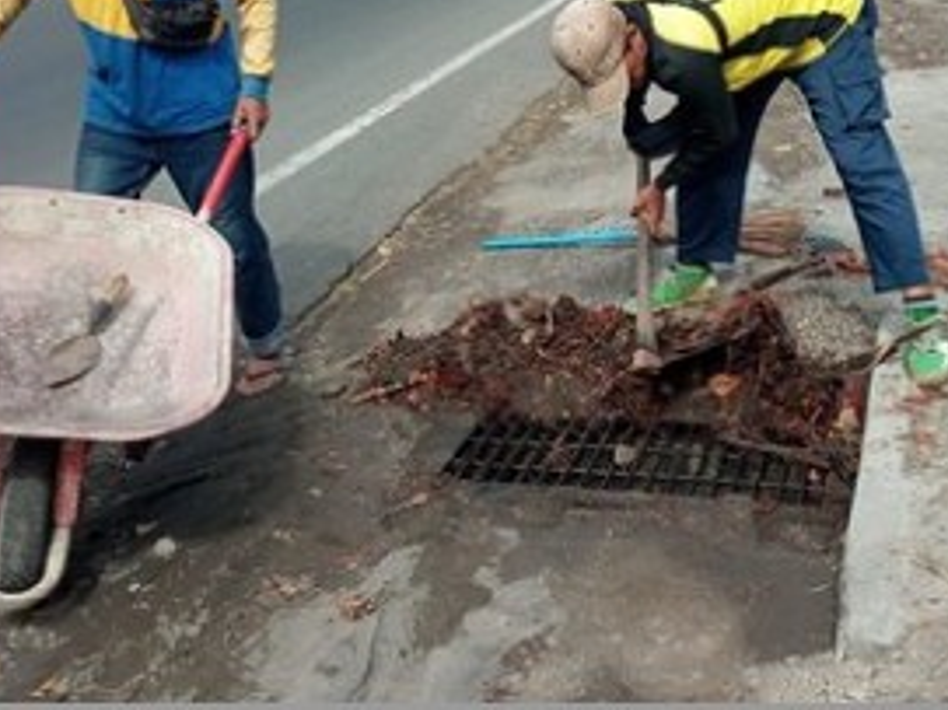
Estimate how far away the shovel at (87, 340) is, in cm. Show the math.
Endpoints: (130, 285), (45, 385)
Real span: about 30.5 cm
Apparent span = sqrt((130 - 45)^2 + (385 - 285)^2) = 131 px
Focal length: about 1450 px
Depth = focal length * real span / apparent span = 1450 * 30.5 / 131 = 337.6 cm
